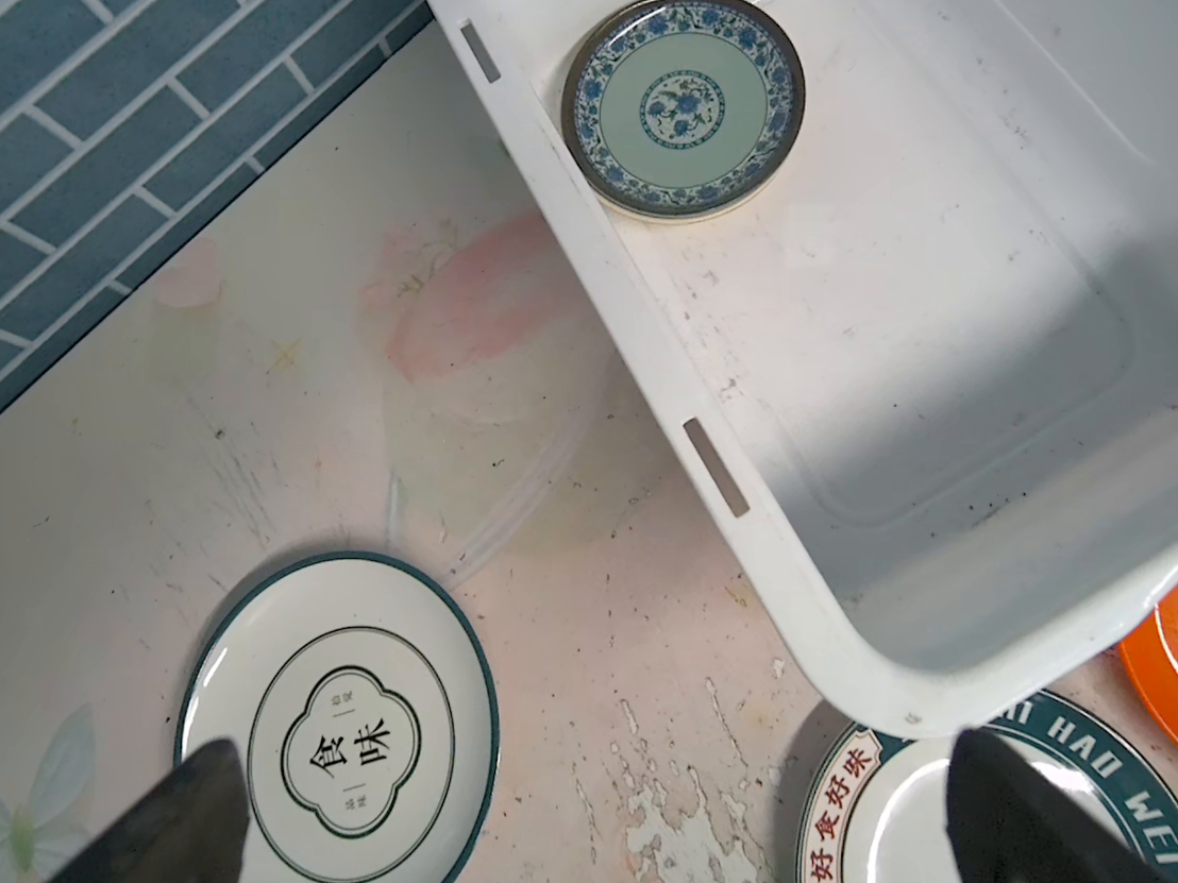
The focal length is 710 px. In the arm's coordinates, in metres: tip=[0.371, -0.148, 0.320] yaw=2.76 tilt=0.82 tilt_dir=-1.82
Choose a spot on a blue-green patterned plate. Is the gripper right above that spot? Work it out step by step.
Blue-green patterned plate: pixel (683, 104)
Where the gripper would land: (662, 662)
Gap right in the picture: about 0.027 m
Gap up in the picture: about 0.306 m
Picture right, in the arm's axes = (cos(yaw), sin(yaw)) = (cos(2.76), sin(2.76)) = (-0.928, 0.372)
Picture up, in the arm's axes = (-sin(yaw), cos(yaw)) = (-0.372, -0.928)
Move = gap right * picture right + gap up * picture up = 0.027 * (-0.928, 0.372) + 0.306 * (-0.372, -0.928) = (-0.139, -0.274) m
New position = tip + move = (0.371, -0.148) + (-0.139, -0.274) = (0.232, -0.422) m
Length of the move = sqrt((-0.139)^2 + (-0.274)^2) = 0.307 m
Lined up (within 0.02 m)? 0.307 >= 0.02, so no
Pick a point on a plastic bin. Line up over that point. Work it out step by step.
Plastic bin: pixel (980, 320)
Where the gripper would land: (662, 662)
Gap right in the picture: about 0.189 m
Gap up in the picture: about 0.168 m
Picture right, in the arm's axes = (cos(yaw), sin(yaw)) = (cos(2.76), sin(2.76)) = (-0.928, 0.372)
Picture up, in the arm's axes = (-sin(yaw), cos(yaw)) = (-0.372, -0.928)
Move = gap right * picture right + gap up * picture up = 0.189 * (-0.928, 0.372) + 0.168 * (-0.372, -0.928) = (-0.238, -0.086) m
New position = tip + move = (0.371, -0.148) + (-0.238, -0.086) = (0.133, -0.234) m
Length of the move = sqrt((-0.238)^2 + (-0.086)^2) = 0.253 m
Lined up before moving (within 0.02 m)? 0.253 >= 0.02, so no
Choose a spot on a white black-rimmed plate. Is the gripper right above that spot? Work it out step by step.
White black-rimmed plate: pixel (340, 739)
Where the gripper would land: (662, 662)
Gap right in the picture: about -0.176 m
Gap up in the picture: about -0.035 m
Picture right, in the arm's axes = (cos(yaw), sin(yaw)) = (cos(2.76), sin(2.76)) = (-0.928, 0.372)
Picture up, in the arm's axes = (-sin(yaw), cos(yaw)) = (-0.372, -0.928)
Move = gap right * picture right + gap up * picture up = -0.176 * (-0.928, 0.372) + (-0.035) * (-0.372, -0.928) = (0.176, -0.033) m
New position = tip + move = (0.371, -0.148) + (0.176, -0.033) = (0.547, -0.181) m
Length of the move = sqrt(0.176^2 + (-0.033)^2) = 0.179 m
Lined up (within 0.02 m)? 0.179 >= 0.02, so no
